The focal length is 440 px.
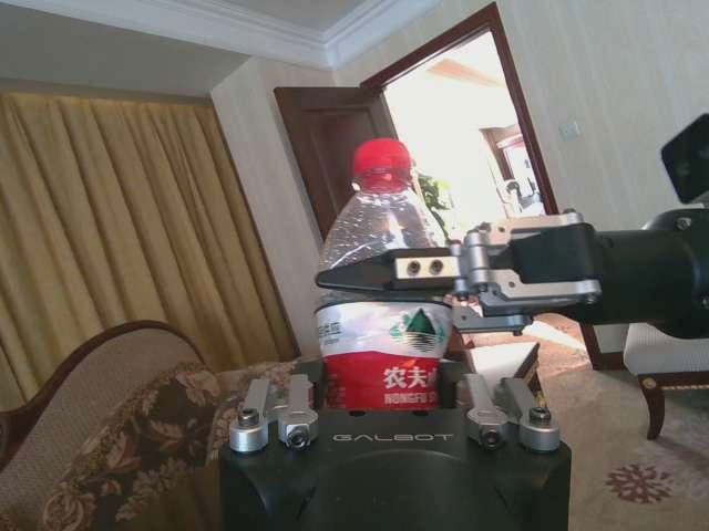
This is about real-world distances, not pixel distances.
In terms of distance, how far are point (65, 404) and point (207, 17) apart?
6.423 ft

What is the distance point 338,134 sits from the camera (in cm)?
260.4

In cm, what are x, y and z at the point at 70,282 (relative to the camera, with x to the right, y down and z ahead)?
(-146.3, 6.1, 221.3)

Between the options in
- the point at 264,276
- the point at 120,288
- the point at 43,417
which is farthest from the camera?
the point at 264,276

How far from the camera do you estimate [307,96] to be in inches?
97.47

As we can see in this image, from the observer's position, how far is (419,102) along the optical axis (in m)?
3.01

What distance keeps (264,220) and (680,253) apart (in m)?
2.54

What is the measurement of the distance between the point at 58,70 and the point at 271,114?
40.60 inches

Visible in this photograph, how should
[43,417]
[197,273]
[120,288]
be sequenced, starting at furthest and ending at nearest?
[197,273] > [120,288] > [43,417]

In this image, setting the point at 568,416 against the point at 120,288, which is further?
the point at 120,288

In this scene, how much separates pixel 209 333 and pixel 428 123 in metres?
2.04

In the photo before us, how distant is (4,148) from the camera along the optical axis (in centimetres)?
214.4

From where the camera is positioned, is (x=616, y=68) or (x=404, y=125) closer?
(x=616, y=68)

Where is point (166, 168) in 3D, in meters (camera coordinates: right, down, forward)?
(-1.210, -0.652, 2.770)

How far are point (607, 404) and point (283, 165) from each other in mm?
2065

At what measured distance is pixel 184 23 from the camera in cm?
214.3

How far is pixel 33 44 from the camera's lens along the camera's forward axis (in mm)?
1860

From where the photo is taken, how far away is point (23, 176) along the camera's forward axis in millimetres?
2180

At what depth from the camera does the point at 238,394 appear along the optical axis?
1.49m

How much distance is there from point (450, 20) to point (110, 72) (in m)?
1.87

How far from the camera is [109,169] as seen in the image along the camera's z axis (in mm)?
2500

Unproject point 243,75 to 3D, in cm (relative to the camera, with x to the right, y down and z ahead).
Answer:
(-64.7, -111.5, 247.9)

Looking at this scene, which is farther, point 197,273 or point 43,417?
point 197,273
